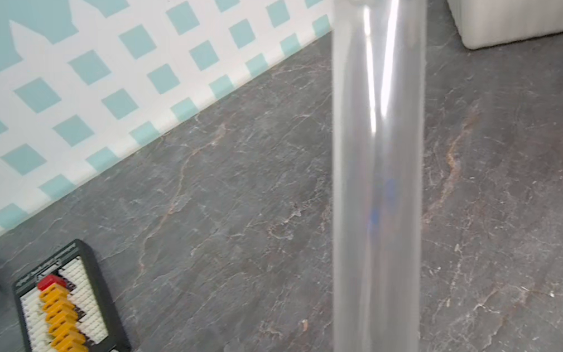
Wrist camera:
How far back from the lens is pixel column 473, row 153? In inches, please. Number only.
14
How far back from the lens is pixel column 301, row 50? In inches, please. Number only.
22
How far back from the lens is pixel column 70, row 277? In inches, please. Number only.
16
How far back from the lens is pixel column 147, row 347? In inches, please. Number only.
14
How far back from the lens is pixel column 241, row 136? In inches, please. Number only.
19
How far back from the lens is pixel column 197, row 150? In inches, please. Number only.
20
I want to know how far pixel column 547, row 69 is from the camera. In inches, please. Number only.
15
